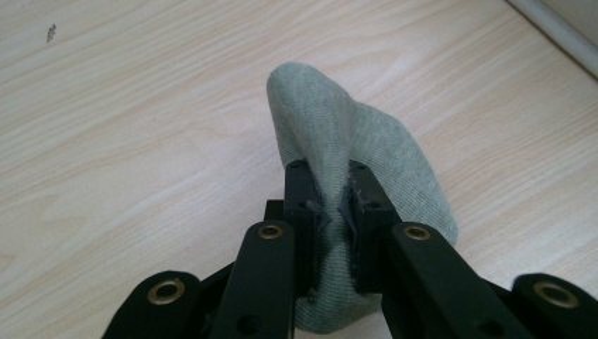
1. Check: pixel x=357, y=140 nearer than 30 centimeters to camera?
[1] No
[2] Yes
2
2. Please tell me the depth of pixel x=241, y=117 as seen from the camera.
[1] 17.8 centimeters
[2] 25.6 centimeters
1
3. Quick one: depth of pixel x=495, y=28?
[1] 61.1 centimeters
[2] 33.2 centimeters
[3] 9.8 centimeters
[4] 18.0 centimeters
4
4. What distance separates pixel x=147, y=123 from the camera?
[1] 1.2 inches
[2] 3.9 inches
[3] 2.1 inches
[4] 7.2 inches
4
